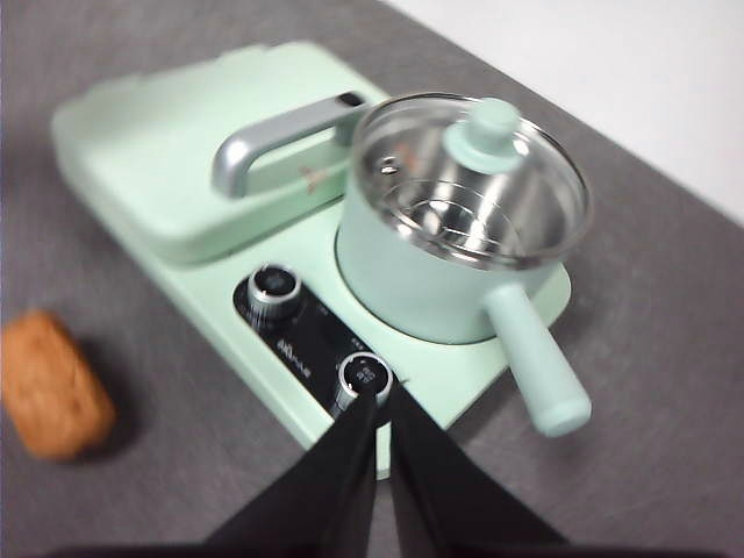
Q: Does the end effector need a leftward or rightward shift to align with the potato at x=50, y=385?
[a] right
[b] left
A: b
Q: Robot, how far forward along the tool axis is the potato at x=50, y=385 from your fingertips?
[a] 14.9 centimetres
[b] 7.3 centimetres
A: a
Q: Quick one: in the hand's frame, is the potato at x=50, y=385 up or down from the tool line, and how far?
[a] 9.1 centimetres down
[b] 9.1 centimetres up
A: a
